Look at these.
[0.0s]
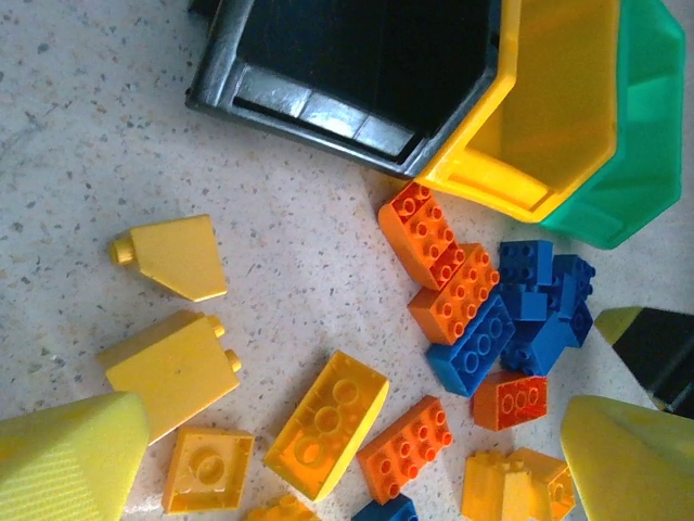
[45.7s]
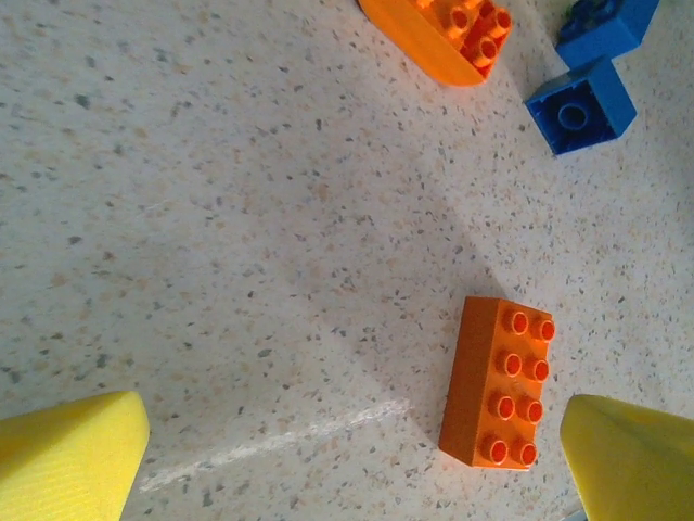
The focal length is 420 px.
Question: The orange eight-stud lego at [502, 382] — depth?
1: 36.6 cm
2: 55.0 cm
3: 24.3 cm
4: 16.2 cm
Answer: 4

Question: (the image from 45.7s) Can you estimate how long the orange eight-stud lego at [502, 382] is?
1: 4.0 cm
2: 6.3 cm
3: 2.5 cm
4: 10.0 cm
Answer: 2

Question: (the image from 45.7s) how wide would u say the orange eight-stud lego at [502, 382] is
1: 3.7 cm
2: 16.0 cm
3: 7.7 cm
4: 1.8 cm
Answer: 1

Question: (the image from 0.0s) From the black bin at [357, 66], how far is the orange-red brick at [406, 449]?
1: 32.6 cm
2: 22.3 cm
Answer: 2

